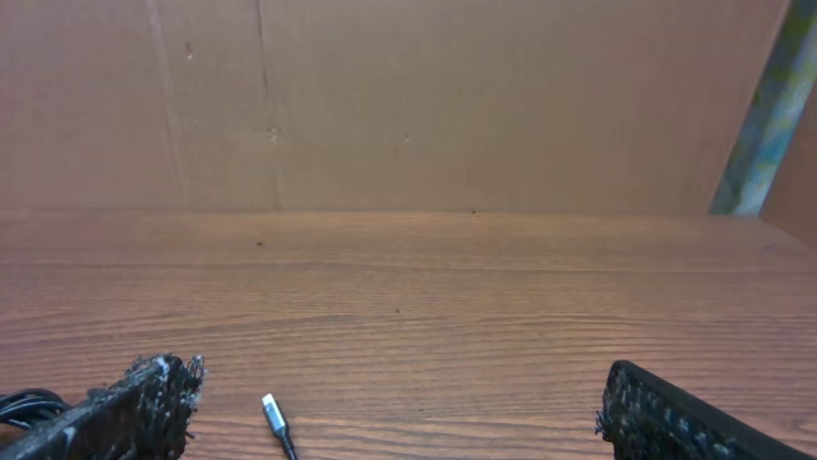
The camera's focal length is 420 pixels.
<question>Must the end effector translate rightward to align with the small plug? Format: JSON</question>
<answer>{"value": false}</answer>
<question>Along the direction of approach, how far does the small plug lie ahead of the tips (millimetres)? A rough figure will do. Format: JSON</question>
<answer>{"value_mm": 132}</answer>
<question>Relative to the claw's center line in the wrist camera, how far up or down is the small plug (millimetres)? A rough figure will do. Format: JSON Use signs: + is down.</question>
<answer>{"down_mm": 175}</answer>
